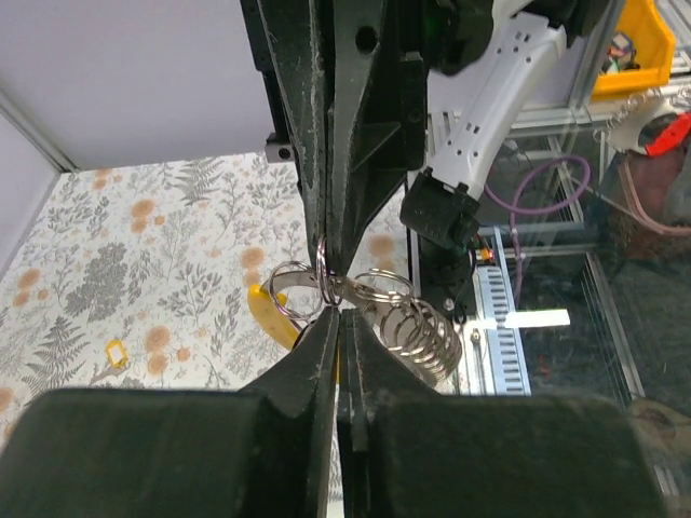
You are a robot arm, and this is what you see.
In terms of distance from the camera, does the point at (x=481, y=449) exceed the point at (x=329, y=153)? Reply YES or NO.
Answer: NO
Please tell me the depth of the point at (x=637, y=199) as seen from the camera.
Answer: It's about 60.7 cm away.
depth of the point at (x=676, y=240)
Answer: Somewhere near 56.3 cm.
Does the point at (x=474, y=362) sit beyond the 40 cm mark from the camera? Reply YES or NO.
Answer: YES
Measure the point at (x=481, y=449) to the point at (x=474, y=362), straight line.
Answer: The distance is about 51.7 cm.
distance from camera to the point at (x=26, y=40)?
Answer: Looks like 68.2 cm.
